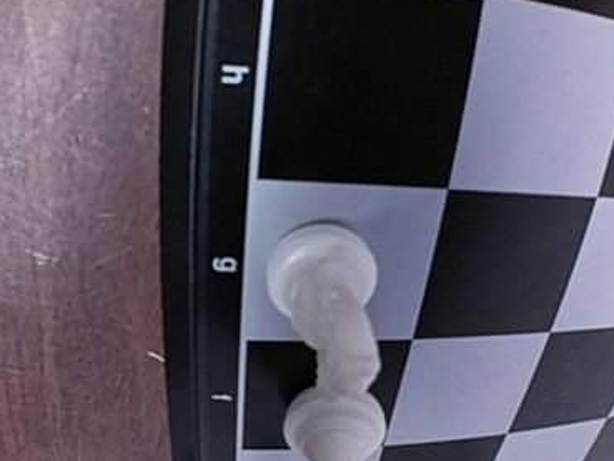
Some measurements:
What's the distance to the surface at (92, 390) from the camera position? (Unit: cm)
12.5
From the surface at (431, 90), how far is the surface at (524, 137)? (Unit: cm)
1.9
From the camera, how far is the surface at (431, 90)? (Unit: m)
0.083
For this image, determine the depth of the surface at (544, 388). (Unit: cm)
11.9
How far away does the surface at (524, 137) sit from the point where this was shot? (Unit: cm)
8.8
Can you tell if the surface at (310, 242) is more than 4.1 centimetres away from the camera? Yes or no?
Yes.
